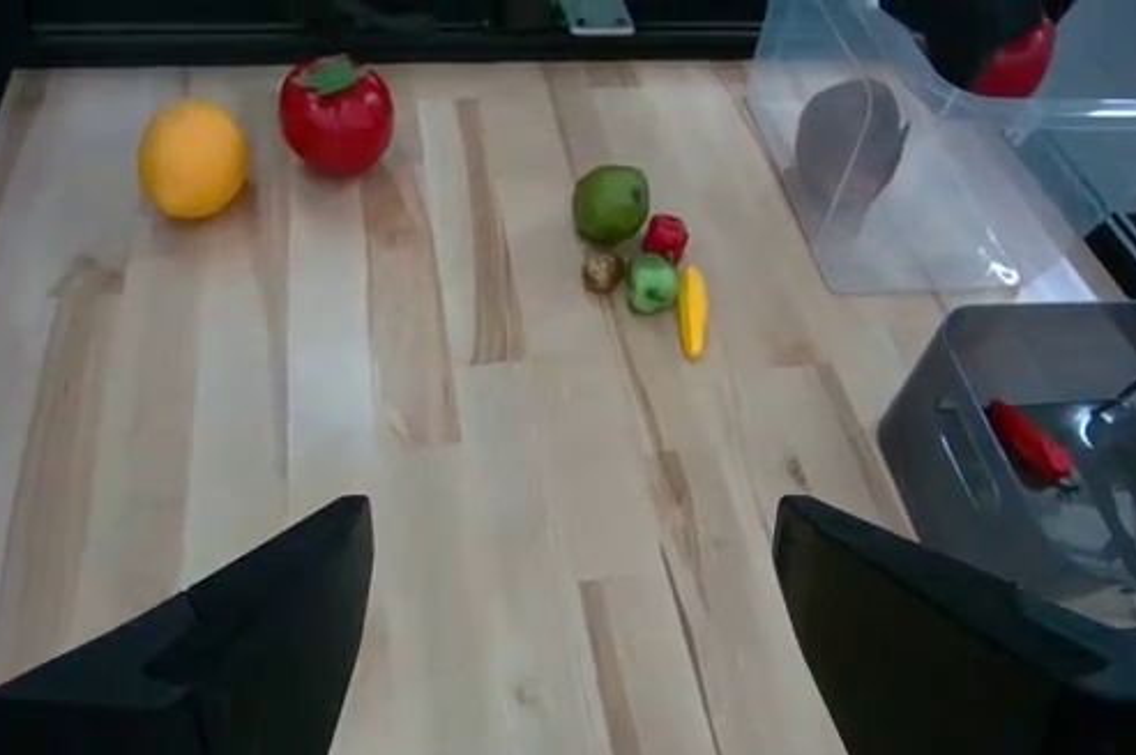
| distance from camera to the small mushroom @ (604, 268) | 44 cm |
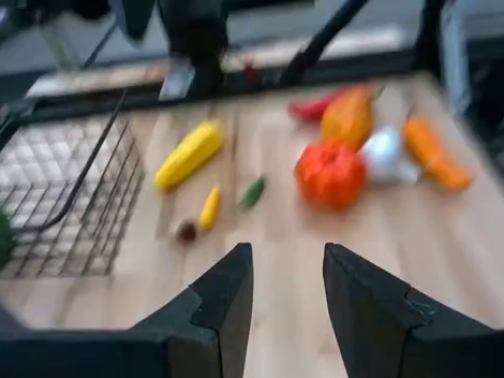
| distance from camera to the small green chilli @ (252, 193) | 42 cm |
